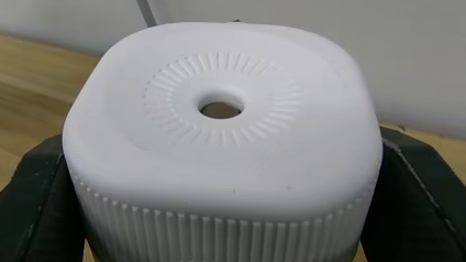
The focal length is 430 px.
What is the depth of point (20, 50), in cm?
42.4
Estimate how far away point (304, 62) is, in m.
0.09
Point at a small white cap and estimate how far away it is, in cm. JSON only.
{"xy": [225, 222], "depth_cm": 6.3}
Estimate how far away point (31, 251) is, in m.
0.06
